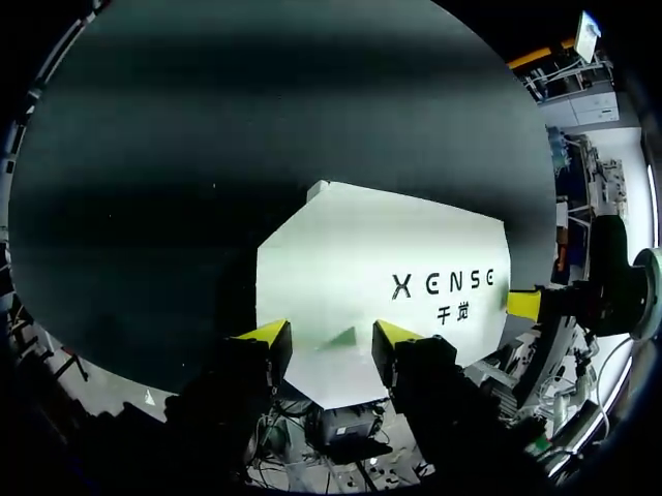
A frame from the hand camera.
What's farther from the viewpoint: the box located at (384,279) or point (475,194)? Answer in a sentence.
Answer:
It's point (475,194).
Q: distance between point (475,194) and the box located at (384,279)? Answer in a sentence.
Answer:
I'd say 18.6 centimetres.
Tell me the distance between the camera and point (329,303). Tell me briefly.
Answer:
Somewhere near 11.1 centimetres.
12 centimetres — is point (303,89) closer than that to the camera? True or false?
Answer:
false
Could you figure out which of point (498,372) and point (318,322) is farther away? Tell me briefly.
Answer:
Point (498,372).
what is distance between point (498,372) and point (366,208)
Tell me briefly.
Answer:
About 154.9 centimetres, straight-line.
